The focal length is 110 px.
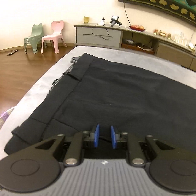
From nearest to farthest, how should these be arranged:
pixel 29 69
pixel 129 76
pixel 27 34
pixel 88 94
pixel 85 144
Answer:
pixel 85 144, pixel 88 94, pixel 129 76, pixel 29 69, pixel 27 34

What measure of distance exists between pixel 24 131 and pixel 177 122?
0.834ft

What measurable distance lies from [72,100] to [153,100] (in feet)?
0.484

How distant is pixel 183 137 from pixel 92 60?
10.54 inches

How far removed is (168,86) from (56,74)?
0.287 m

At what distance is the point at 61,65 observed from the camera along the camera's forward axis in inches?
12.97

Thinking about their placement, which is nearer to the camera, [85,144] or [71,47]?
[85,144]

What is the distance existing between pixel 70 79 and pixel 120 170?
20.2cm

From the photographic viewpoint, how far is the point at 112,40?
1.288 meters

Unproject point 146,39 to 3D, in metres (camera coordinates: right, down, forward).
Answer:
(0.682, -0.859, 1.392)

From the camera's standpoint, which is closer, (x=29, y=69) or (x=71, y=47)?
(x=29, y=69)

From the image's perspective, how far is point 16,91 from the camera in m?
0.898

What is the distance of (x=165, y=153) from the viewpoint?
58 mm

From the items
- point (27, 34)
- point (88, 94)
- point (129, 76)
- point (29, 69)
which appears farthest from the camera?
point (27, 34)

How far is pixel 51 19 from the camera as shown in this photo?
1498 mm

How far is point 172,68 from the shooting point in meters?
0.390

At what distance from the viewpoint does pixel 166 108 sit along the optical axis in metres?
0.187

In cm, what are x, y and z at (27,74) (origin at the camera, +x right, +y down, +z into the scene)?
(-82.8, -28.2, 111.9)

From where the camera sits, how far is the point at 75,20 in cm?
147.7

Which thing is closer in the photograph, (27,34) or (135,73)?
(135,73)

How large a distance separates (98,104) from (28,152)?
0.442 ft

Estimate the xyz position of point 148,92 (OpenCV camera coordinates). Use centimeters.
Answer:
(10.1, -1.2, 21.1)

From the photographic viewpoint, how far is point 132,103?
7.47 inches
